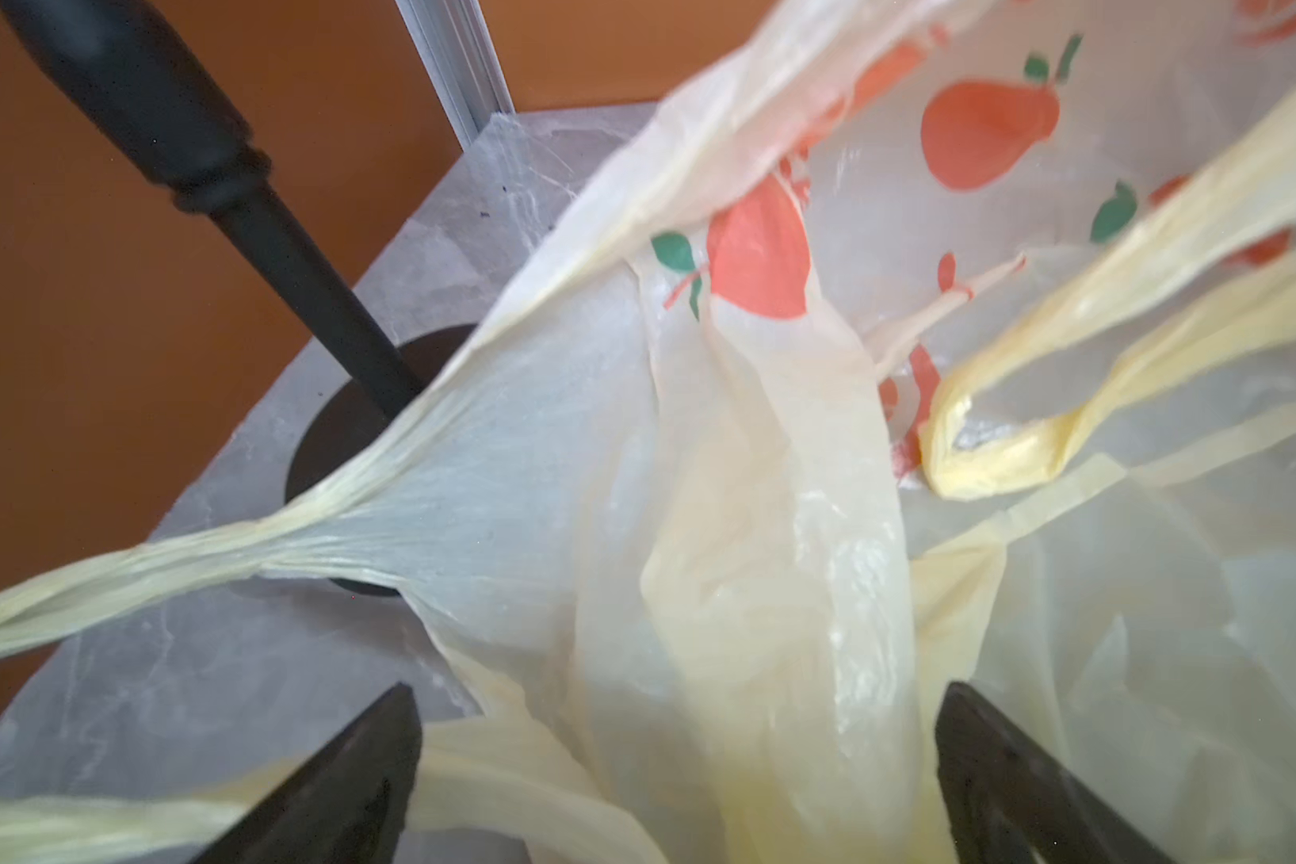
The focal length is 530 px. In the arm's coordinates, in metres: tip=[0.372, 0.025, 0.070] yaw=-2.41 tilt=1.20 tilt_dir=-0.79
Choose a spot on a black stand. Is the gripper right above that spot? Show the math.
Black stand: at (185, 108)
Going straight down, the gripper lands at: (714, 777)
Error right in the image ≈ -0.099 m
Error up in the image ≈ 0.097 m
Image right, in the arm's axes = (cos(yaw), sin(yaw)) = (cos(-2.41), sin(-2.41)) = (-0.744, -0.668)
Image up, in the arm's axes = (-sin(yaw), cos(yaw)) = (0.668, -0.744)
Move = error right · image right + error up · image up = -0.099 · (-0.744, -0.668) + 0.097 · (0.668, -0.744) = (0.138, -0.006) m
New position = tip + move = (0.372, 0.025) + (0.138, -0.006) = (0.510, 0.019) m
Distance to move = √(0.138² + (-0.006)²) = 0.138 m
Lined up (within 0.02 m)? 0.138 ≥ 0.02, so no
